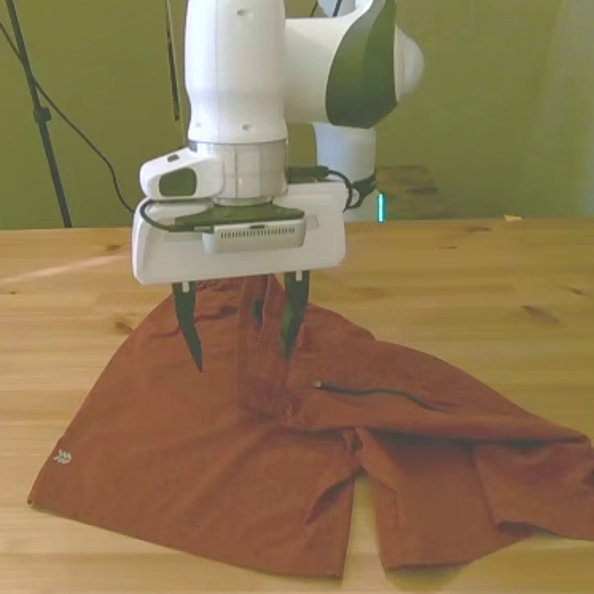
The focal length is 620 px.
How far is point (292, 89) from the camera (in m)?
0.560
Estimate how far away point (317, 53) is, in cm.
54.3
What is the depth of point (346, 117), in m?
0.563
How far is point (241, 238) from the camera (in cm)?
56.1
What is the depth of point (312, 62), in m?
0.545
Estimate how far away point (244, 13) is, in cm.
47.6
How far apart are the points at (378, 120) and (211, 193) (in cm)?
17.5
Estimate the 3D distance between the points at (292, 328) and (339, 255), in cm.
8.7
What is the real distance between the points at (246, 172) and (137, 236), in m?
0.108
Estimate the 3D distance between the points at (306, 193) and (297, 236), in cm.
4.0
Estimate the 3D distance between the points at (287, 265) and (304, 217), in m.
0.047
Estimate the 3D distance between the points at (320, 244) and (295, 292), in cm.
5.4
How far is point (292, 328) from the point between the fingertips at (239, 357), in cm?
6.1
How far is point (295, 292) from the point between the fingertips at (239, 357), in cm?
8.9
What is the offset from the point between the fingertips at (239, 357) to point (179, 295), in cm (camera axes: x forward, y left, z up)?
-4.9, 5.5, 6.4
